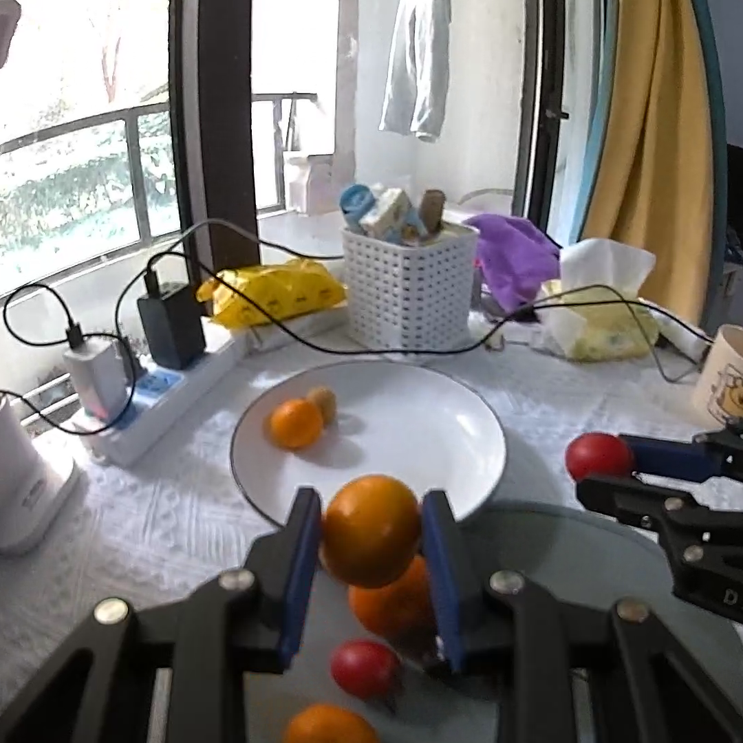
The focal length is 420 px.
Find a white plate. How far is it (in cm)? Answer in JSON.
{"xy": [406, 423], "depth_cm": 31.1}
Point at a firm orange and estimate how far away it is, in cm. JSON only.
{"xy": [372, 523], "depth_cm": 11.7}
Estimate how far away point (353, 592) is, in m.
0.178
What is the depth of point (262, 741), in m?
0.139
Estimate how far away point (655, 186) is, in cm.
75.8
